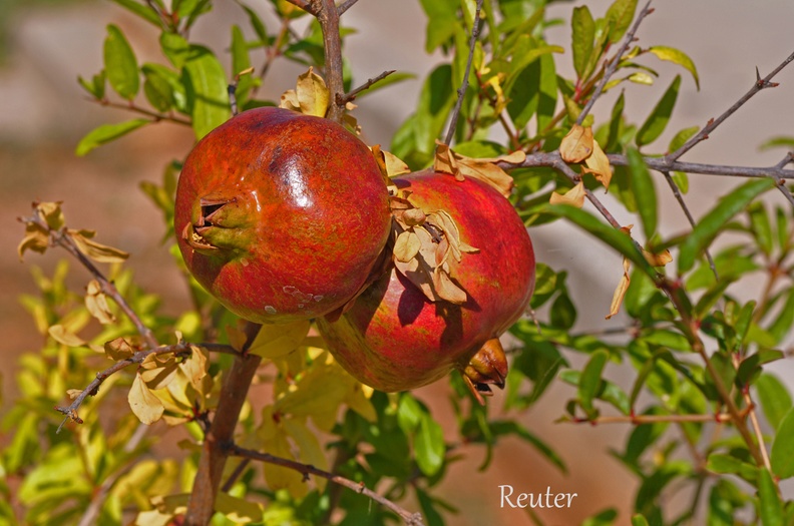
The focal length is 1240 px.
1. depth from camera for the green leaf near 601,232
41.1 centimeters
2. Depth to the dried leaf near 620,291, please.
48.0 centimeters
